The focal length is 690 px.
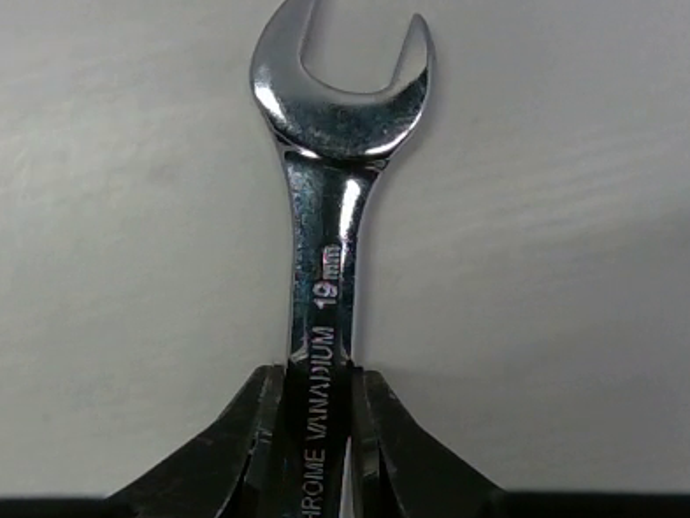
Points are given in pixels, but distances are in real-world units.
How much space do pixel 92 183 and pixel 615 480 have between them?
5.11 inches

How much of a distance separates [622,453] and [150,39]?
0.134 metres

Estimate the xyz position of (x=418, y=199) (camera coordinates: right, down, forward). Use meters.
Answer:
(0.015, -0.012, 0.147)

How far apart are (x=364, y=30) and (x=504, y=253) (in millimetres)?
55

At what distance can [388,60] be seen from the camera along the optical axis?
145mm

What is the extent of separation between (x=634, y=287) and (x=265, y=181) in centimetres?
8.2

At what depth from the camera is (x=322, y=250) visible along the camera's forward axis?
143 millimetres

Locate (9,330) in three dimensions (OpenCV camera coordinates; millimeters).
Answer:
(-72, 15, 145)

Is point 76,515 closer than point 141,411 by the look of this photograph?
Yes

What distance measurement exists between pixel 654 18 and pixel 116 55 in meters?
0.112

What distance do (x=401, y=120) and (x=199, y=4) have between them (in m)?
0.048

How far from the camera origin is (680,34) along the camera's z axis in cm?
14.8

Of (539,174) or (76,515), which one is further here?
(539,174)

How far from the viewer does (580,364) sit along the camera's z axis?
0.491ft

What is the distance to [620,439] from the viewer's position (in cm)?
15.1

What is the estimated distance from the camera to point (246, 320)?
14.7 cm

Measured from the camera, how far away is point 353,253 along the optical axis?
14.4 centimetres

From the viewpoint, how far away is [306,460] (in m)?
0.142

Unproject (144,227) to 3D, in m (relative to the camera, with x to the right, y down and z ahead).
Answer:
(-0.042, -0.007, 0.145)

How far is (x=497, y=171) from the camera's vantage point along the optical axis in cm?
14.8
